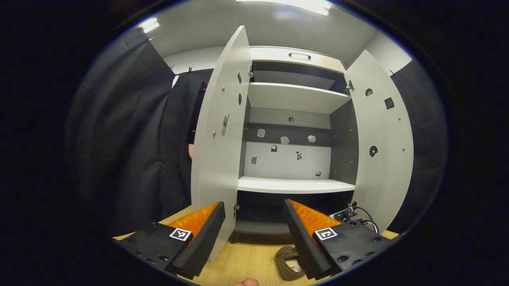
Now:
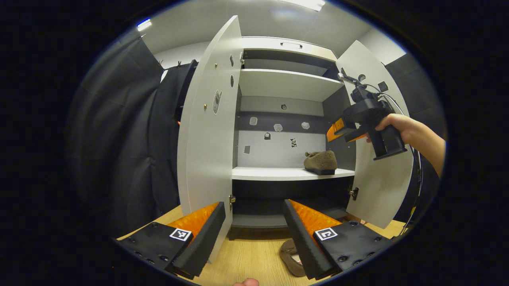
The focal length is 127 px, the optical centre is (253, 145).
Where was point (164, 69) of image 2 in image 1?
[175, 74]
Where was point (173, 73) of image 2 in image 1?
[184, 79]
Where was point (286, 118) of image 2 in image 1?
[293, 131]
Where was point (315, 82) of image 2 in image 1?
[322, 96]
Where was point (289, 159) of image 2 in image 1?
[294, 171]
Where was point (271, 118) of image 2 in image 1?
[279, 130]
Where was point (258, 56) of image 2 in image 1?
[267, 67]
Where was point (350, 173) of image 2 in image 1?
[351, 187]
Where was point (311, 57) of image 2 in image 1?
[319, 68]
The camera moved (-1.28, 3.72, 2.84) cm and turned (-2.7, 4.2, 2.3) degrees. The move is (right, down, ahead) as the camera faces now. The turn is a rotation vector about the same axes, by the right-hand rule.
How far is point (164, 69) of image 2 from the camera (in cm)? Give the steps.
Match in image 1: (175, 74)
Lens distortion: too large to triangulate
Depth by eye ≈ 82.5 cm
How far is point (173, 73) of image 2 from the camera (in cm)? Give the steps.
Match in image 1: (184, 79)
Lens distortion: too large to triangulate
Depth by eye ≈ 85.4 cm
